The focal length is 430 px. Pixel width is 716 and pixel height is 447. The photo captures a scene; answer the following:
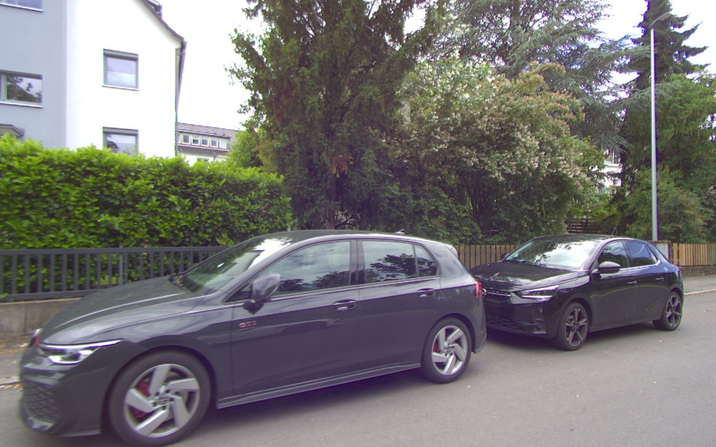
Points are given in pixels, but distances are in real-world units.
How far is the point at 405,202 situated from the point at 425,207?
16.4 inches

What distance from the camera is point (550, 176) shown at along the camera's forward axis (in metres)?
11.4

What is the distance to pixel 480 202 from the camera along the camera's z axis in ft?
36.9

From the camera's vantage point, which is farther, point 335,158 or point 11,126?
point 11,126

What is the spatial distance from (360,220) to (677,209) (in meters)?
12.9

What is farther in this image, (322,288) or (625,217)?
(625,217)

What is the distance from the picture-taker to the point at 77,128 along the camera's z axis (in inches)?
590

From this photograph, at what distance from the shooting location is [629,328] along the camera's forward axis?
6545 millimetres

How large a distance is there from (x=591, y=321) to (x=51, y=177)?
7253 mm

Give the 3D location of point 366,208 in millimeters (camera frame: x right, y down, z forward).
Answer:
(177, -306, 8950)

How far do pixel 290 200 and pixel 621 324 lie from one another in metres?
5.74

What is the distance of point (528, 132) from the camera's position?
9.77 metres

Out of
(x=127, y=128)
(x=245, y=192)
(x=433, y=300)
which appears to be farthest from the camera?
(x=127, y=128)

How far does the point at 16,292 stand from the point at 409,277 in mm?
4780

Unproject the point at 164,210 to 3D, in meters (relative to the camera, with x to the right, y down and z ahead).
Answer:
(-2.83, -0.18, 6.19)

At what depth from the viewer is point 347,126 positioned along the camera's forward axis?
6.95m

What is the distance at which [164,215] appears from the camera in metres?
6.18

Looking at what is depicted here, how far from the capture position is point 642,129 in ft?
59.6

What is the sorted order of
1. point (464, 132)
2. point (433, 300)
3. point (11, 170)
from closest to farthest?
point (433, 300) → point (11, 170) → point (464, 132)

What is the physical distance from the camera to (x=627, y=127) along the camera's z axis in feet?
60.2

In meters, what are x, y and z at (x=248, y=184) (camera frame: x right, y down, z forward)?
(-1.74, -0.60, 6.77)

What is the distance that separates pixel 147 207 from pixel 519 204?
7.72 metres

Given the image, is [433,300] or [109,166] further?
[109,166]
